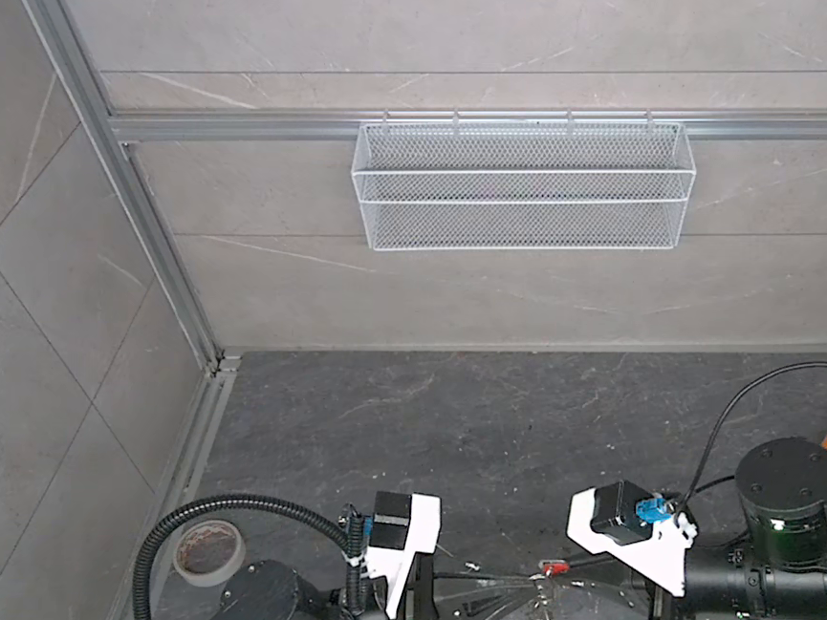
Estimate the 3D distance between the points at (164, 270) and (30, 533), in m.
0.46
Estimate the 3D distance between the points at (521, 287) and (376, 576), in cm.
73.8
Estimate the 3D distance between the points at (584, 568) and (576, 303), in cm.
74.5
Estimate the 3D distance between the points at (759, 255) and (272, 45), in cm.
76.2
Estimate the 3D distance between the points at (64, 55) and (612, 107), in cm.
67.8
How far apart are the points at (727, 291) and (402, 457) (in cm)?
60.7
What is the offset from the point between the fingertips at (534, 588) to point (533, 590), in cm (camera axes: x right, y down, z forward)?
-0.2, 0.0, -0.4
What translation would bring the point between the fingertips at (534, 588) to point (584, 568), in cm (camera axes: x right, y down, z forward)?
3.5, -2.5, -4.0
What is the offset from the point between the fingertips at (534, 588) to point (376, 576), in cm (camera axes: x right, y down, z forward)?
-11.8, -1.7, -3.1
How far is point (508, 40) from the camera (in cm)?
86.0
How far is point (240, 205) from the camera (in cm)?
103.4
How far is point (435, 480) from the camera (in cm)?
106.3
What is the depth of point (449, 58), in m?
0.88
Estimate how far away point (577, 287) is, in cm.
115.7
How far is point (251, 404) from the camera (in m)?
1.16
